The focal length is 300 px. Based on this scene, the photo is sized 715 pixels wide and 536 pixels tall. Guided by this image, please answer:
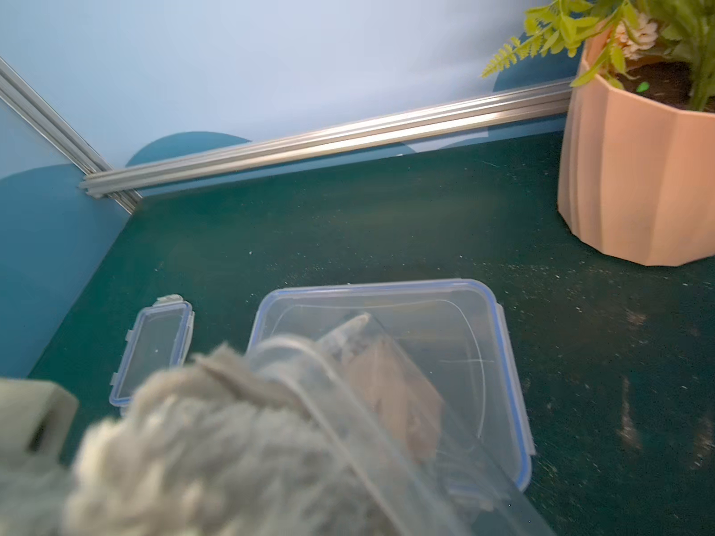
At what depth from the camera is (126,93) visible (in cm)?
48.4

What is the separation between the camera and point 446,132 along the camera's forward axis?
0.462 meters

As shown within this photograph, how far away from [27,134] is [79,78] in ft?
0.460

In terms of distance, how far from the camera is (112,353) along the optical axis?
450 millimetres

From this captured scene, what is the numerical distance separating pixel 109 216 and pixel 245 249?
1.183ft

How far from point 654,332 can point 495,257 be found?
0.514 feet

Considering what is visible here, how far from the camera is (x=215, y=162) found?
21.34 inches

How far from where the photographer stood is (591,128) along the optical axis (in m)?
0.283

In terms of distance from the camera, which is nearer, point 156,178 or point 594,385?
point 594,385

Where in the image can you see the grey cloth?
(208, 440)

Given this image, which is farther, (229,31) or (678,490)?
(229,31)

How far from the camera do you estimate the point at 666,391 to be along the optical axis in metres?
0.291

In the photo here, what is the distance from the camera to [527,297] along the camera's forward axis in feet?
1.188

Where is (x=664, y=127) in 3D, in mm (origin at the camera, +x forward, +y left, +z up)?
(232, -224, 96)

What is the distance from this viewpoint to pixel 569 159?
342mm

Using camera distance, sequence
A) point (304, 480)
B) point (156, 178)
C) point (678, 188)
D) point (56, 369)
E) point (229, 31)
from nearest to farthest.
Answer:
point (304, 480) < point (678, 188) < point (229, 31) < point (56, 369) < point (156, 178)

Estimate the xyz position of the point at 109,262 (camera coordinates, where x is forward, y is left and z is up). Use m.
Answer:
(0.576, 0.507, 0.010)

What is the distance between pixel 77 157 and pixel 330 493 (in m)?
0.761
